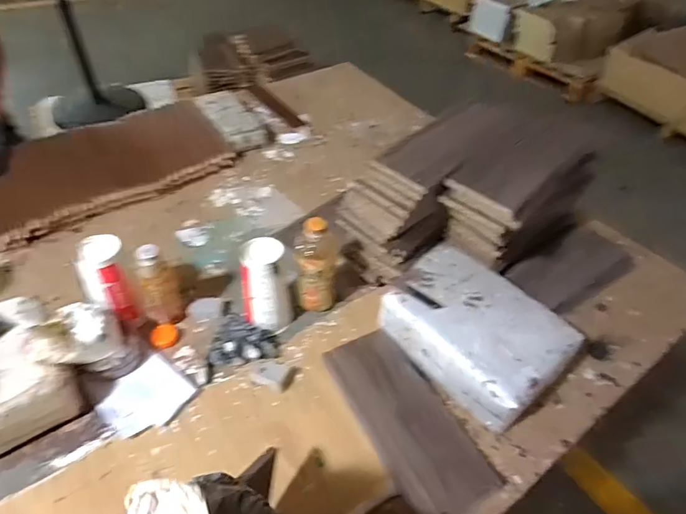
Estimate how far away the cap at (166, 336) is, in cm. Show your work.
Edges: (149, 336), (179, 336)
Real span ≈ 5.0 cm
Apparent span = 179 − 149 = 30 px
Focal length ≈ 470 px
Depth = focal length × real span ÷ apparent span = 470 × 5.0 ÷ 30 = 78.3 cm
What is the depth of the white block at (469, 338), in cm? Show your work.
Edges: (403, 274), (544, 391)
Real span ≈ 30.3 cm
Apparent span = √((544 − 403)² + (391 − 274)²) = 183 px
Depth = focal length × real span ÷ apparent span = 470 × 30.3 ÷ 183 = 77.8 cm
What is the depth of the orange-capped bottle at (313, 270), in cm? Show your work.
Edges: (315, 216), (315, 312)
Real span ≈ 16.6 cm
Apparent span = 312 − 216 = 96 px
Depth = focal length × real span ÷ apparent span = 470 × 16.6 ÷ 96 = 81.3 cm
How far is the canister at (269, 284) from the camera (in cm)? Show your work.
Edges: (262, 236), (272, 331)
Real span ≈ 16.0 cm
Apparent span = √((272 − 262)² + (331 − 236)²) = 96 px
Depth = focal length × real span ÷ apparent span = 470 × 16.0 ÷ 96 = 78.3 cm
